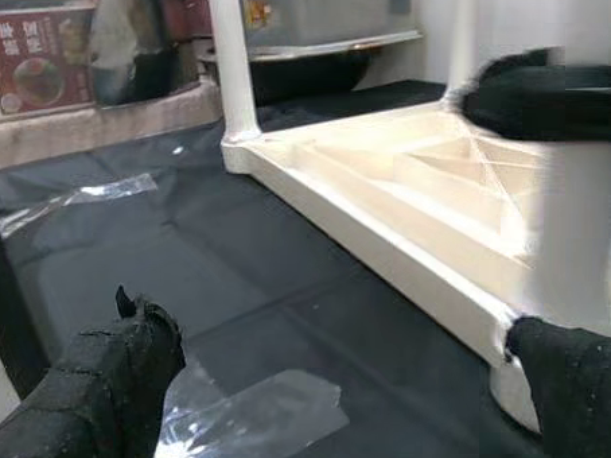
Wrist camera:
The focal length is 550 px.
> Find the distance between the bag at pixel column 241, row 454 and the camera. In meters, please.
0.253 m
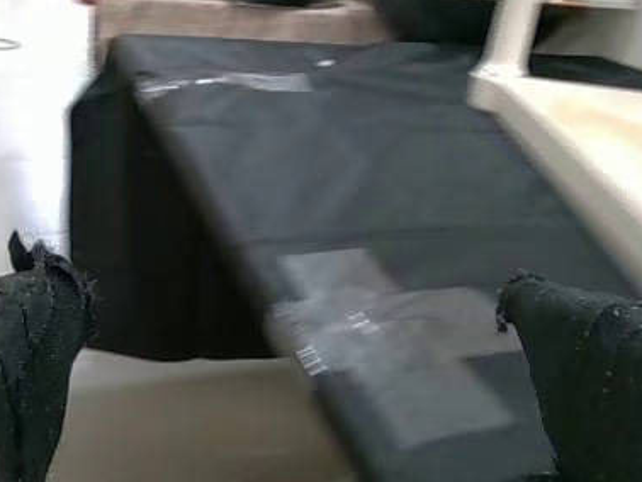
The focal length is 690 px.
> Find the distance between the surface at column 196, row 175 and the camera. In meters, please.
0.471 m
